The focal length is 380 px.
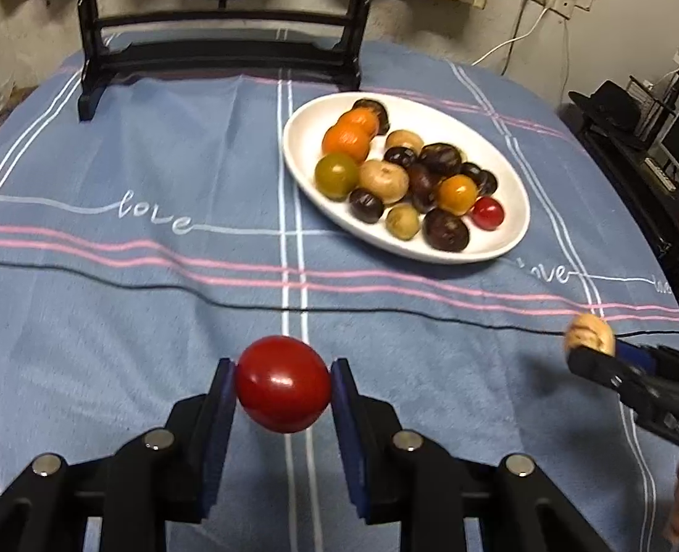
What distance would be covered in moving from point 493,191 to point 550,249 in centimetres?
8.9

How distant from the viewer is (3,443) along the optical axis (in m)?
0.148

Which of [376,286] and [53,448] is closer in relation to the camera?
[53,448]

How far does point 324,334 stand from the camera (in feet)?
0.853

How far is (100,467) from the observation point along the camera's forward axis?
0.217ft

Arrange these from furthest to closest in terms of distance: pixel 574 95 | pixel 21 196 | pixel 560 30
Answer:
pixel 574 95, pixel 560 30, pixel 21 196

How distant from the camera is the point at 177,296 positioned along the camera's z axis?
0.242 meters

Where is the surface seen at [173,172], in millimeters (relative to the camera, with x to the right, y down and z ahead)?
(-151, -96, 315)

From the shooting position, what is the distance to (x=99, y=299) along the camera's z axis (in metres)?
0.225

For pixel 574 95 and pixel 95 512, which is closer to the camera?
pixel 95 512

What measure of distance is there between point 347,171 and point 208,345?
180mm

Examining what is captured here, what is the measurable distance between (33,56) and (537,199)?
4.709 feet

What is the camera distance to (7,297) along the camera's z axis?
201mm

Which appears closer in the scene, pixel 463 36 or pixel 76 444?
pixel 76 444

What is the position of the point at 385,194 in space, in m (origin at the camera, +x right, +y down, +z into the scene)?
(0.041, -0.070, 0.322)

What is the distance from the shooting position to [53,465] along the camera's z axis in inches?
2.22

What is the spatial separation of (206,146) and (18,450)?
31.4cm

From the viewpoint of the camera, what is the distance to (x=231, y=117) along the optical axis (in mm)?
380

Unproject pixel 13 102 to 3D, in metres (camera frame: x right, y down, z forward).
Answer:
(-0.919, -0.513, 0.703)

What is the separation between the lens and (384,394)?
243mm

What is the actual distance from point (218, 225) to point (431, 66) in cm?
50.4

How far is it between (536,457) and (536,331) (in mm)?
113

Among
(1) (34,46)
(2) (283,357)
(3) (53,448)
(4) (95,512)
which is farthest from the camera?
(1) (34,46)
